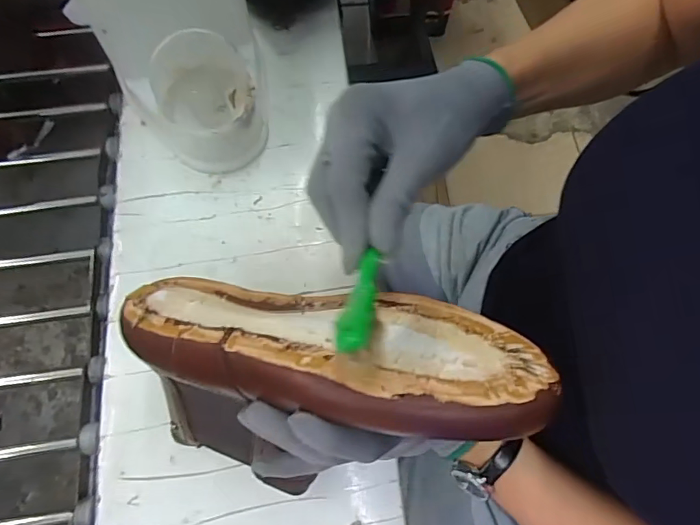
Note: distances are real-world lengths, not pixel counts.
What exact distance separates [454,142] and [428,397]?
135 millimetres

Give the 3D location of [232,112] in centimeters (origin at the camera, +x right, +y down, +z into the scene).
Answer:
(-11.1, -14.2, 45.2)

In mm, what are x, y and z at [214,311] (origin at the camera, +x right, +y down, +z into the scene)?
(-81, 29, 287)

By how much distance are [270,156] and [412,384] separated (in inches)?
12.53

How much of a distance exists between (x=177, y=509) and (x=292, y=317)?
0.209 meters

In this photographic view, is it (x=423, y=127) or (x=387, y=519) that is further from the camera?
(x=387, y=519)

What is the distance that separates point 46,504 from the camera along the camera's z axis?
0.530 m

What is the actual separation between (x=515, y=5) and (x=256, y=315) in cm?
165.7

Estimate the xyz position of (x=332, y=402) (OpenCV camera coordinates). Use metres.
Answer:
(-0.008, 0.064, 0.219)

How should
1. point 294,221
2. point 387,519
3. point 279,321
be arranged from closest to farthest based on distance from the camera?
1. point 279,321
2. point 387,519
3. point 294,221

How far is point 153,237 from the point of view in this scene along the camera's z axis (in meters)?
0.437

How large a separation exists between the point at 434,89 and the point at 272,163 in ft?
0.787

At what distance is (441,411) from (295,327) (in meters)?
0.088

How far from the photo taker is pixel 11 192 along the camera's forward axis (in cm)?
66.5

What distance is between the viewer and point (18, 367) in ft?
1.917

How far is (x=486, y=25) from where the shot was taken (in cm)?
155.4

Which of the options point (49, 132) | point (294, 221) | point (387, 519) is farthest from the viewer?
point (49, 132)

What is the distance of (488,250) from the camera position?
20.09 inches

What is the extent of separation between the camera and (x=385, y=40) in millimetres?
1430

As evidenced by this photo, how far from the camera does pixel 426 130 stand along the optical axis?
25.1 cm

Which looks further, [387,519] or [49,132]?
[49,132]

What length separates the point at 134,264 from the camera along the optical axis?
425 millimetres

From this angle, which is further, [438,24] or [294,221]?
[438,24]
